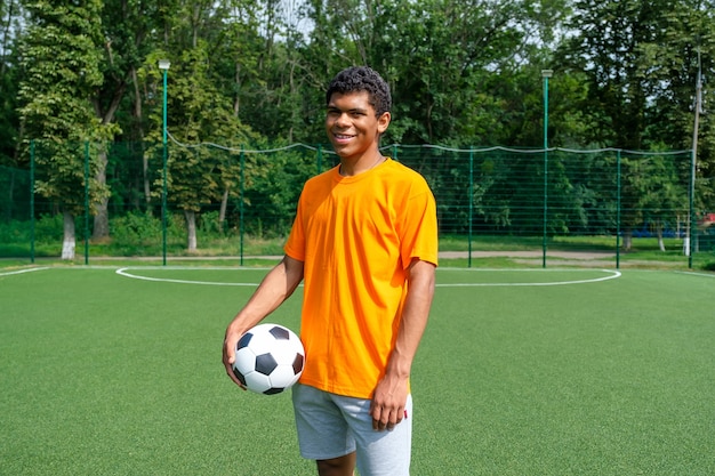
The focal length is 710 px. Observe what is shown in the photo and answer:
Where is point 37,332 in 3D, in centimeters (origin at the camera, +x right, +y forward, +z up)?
(-303, 669, -90)

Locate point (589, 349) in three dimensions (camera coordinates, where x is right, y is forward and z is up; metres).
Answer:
(1.99, 6.07, -0.96)

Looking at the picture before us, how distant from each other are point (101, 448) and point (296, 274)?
6.25 ft

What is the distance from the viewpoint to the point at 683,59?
21391mm

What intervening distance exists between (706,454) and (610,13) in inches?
874

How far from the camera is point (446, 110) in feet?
86.0

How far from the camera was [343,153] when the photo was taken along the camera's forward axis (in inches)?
79.3

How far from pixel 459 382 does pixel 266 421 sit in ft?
4.92

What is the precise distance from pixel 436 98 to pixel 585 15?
5641mm

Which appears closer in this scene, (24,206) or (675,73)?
(24,206)

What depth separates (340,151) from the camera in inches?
79.2

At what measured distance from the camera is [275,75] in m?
27.8

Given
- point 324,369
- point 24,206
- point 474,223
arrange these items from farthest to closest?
1. point 474,223
2. point 24,206
3. point 324,369

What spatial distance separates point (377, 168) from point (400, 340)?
49cm

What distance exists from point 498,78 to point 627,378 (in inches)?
1044

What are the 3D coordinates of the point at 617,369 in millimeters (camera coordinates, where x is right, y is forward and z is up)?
(1964, 5352, -993)

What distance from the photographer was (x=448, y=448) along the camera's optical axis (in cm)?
356

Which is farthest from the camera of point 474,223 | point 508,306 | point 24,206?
point 474,223

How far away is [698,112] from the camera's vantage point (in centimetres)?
2062

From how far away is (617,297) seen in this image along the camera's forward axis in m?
9.73

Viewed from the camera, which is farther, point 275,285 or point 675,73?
point 675,73

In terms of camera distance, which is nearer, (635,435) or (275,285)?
(275,285)

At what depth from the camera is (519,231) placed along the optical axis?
17.9 metres
